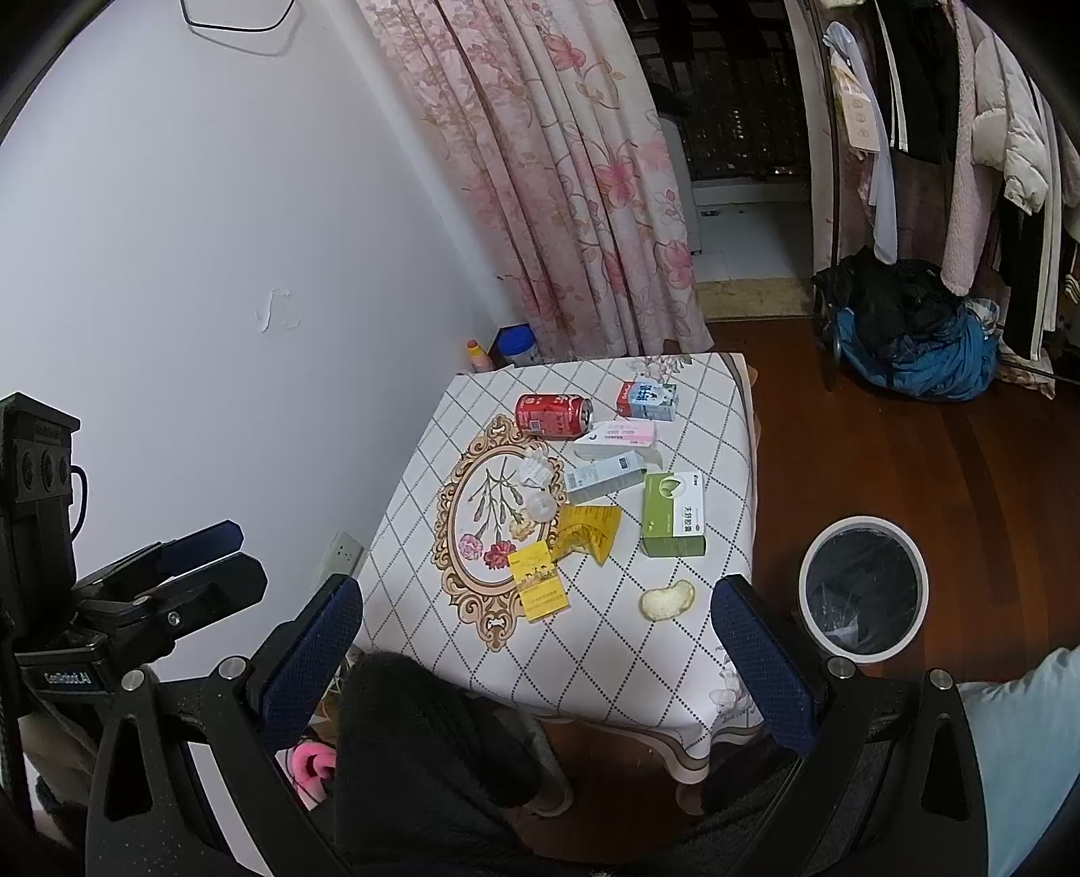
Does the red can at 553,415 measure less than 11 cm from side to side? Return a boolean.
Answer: true
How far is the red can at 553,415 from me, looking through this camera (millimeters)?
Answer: approx. 591 mm
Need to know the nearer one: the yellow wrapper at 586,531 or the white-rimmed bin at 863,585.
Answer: the yellow wrapper
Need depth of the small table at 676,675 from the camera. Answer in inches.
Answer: approx. 14.5 in
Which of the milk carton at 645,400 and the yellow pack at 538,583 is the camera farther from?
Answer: the milk carton
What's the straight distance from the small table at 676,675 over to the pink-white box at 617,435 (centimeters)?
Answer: approx. 31.8 cm
